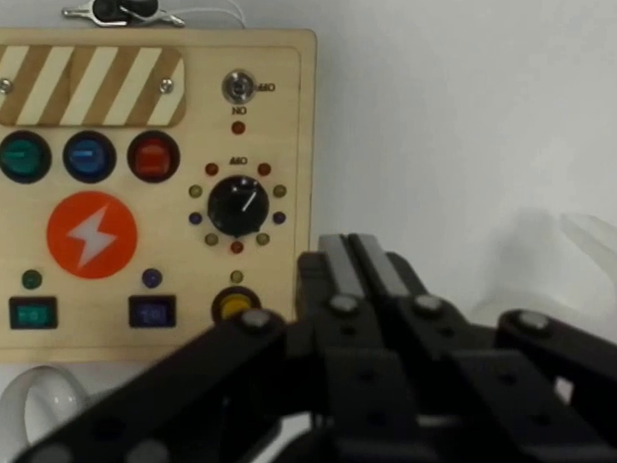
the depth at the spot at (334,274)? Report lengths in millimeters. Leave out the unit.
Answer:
150
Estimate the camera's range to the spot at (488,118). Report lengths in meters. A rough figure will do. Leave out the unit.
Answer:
0.30
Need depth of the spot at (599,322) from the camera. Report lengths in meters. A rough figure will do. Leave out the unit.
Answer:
0.33
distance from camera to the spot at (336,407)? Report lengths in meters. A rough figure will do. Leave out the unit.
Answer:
0.09
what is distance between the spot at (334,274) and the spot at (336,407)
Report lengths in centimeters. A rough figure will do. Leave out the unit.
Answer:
6
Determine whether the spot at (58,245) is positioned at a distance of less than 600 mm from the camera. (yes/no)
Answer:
yes
